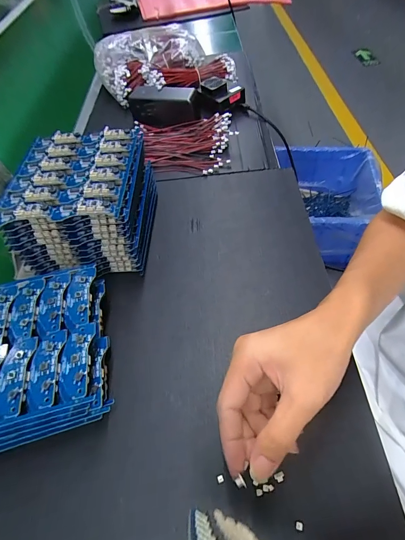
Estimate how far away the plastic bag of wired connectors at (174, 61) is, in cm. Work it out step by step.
Opposite edges: (103, 85), (226, 53)
True size ≈ 27.7 cm
Size in pixels = √((226 - 103)² + (85 - 53)²) = 127 px
Focal length ≈ 310 px
Distance = focal length · true size / size in pixels = 310 · 27.7 / 127 = 67.6 cm
